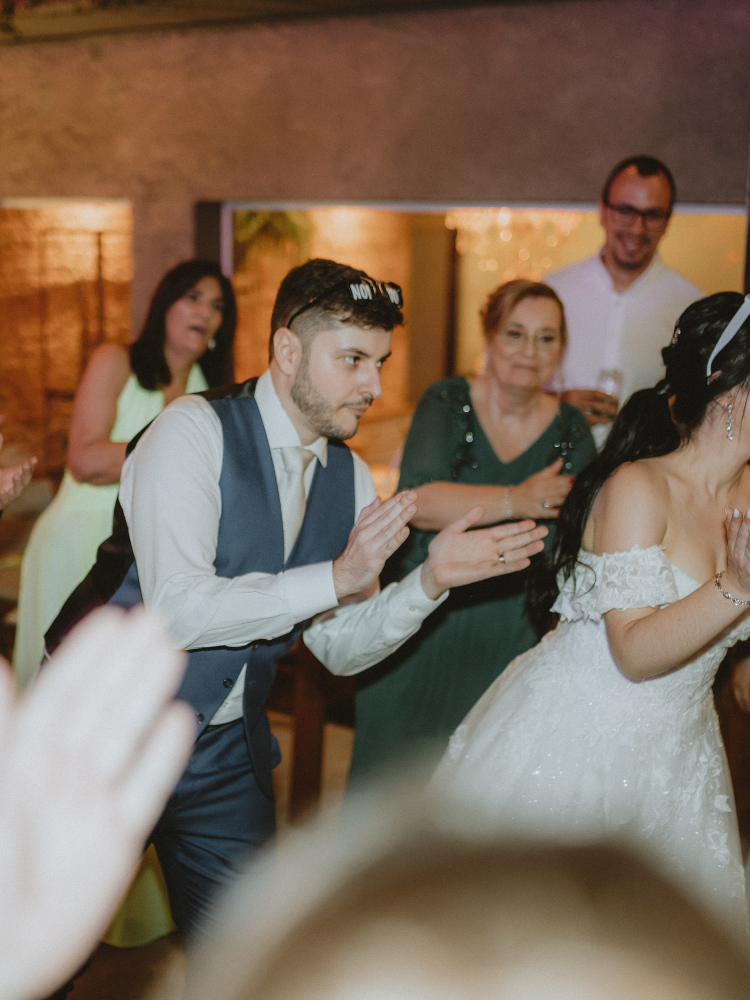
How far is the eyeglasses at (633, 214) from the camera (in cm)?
302.0
